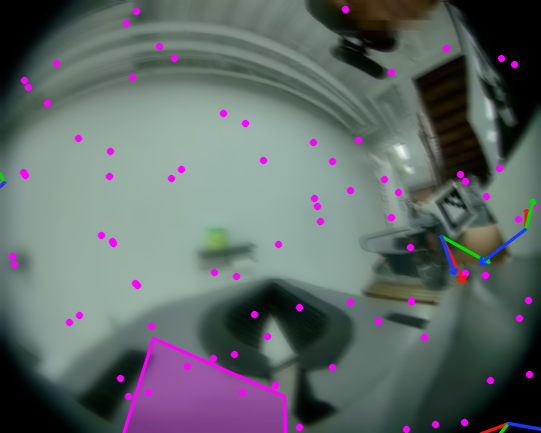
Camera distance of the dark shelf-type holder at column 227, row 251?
619 mm
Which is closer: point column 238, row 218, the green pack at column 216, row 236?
the green pack at column 216, row 236
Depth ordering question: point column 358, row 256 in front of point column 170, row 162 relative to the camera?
nope
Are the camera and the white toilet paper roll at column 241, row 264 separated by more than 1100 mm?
nope
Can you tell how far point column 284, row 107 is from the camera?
1172 mm
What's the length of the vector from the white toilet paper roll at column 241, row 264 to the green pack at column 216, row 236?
189 mm
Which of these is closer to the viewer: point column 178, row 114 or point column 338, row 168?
point column 178, row 114
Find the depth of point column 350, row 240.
1266 mm
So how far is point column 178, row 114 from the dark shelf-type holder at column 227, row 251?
1028 mm
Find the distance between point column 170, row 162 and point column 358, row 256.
1940 mm
